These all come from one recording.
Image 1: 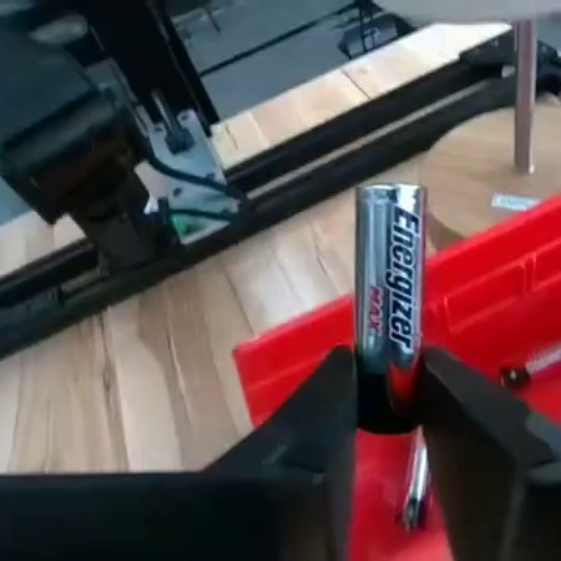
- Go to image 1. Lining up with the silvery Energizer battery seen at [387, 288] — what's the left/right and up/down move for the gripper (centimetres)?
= left: 0.3, then up: 2.1
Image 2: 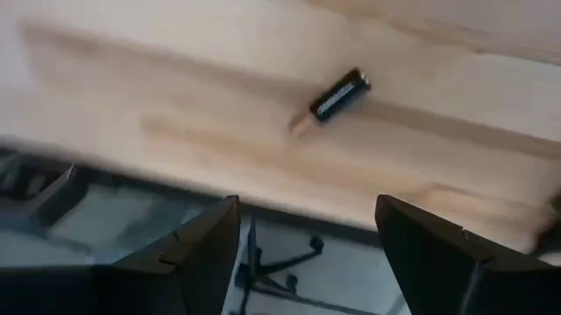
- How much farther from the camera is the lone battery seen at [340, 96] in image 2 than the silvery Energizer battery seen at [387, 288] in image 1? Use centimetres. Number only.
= 5.7
